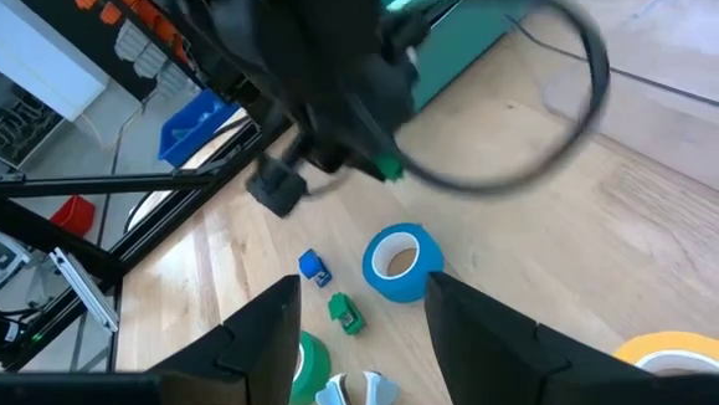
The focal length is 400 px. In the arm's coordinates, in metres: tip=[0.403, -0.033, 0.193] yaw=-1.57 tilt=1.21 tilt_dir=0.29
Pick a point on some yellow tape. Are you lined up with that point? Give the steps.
Yellow tape: pixel (676, 355)
Spot straight below the gripper: below the image
Error right in the image ≈ 0.073 m
Error up in the image ≈ 0.025 m
Image right, in the arm's axes = (cos(yaw), sin(yaw)) = (cos(-1.57), sin(-1.57)) = (0.001, -1.000)
Image up, in the arm's axes = (-sin(yaw), cos(yaw)) = (1.000, 0.001)
Move = error right × image right + error up × image up = 0.073 × (0.001, -1.000) + 0.025 × (1.000, 0.001) = (0.025, -0.073) m
Goal = tip + move = (0.403, -0.033) + (0.025, -0.073) = (0.428, -0.106) m
Distance to move = √(0.025² + (-0.073)²) = 0.077 m
Lined up (within 0.02 m)? 0.077 ≥ 0.02, so no
